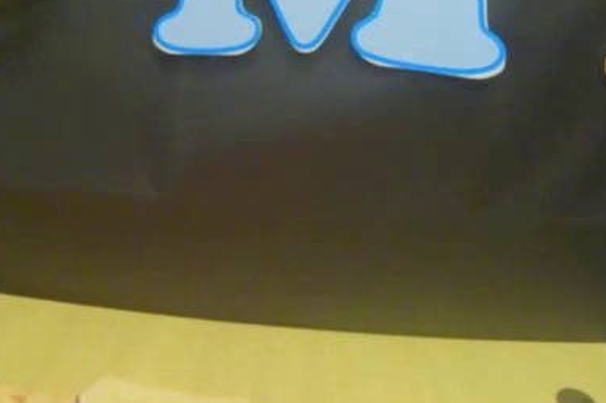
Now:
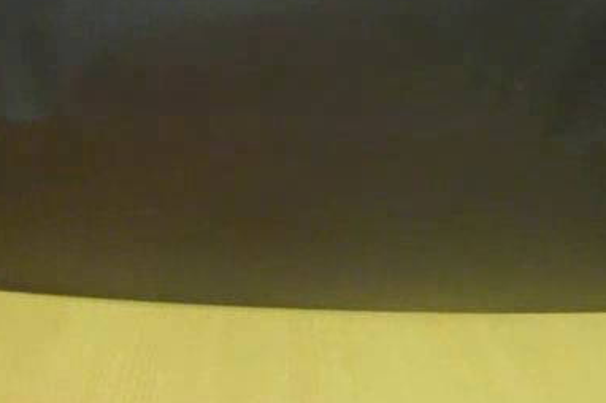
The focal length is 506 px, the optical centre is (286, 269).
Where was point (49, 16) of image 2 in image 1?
[161, 131]
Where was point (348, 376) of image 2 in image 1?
[339, 365]
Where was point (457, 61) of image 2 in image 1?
[412, 170]
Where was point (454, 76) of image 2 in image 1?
[410, 180]
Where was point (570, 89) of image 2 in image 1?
[489, 184]
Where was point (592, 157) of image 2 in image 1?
[508, 227]
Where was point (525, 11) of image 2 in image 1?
[458, 136]
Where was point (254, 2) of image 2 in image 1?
[289, 134]
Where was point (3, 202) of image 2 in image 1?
[119, 245]
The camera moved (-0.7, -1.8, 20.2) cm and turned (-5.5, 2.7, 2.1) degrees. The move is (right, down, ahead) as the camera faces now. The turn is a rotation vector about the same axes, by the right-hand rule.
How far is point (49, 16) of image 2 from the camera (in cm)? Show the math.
Same point in image 1: (161, 131)
Lens distortion: too large to triangulate
Depth by eye ≈ 25.1 cm
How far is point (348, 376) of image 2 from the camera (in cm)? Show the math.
Same point in image 1: (339, 365)
Lens distortion: too large to triangulate
Depth by eye ≈ 32.4 cm
